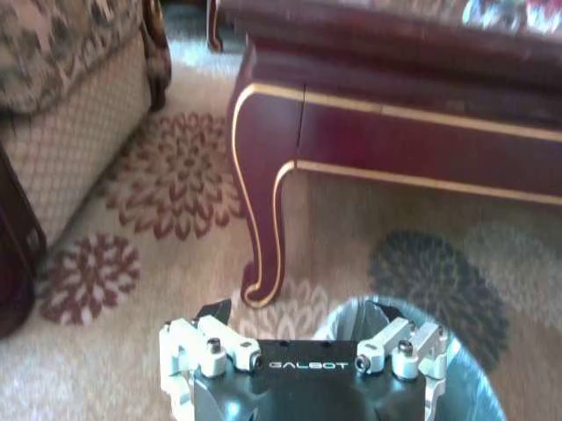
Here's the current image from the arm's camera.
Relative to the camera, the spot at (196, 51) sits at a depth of 1.617 m.
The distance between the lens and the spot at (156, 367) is 0.613 m.
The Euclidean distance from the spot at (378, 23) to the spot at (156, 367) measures 0.641 m.
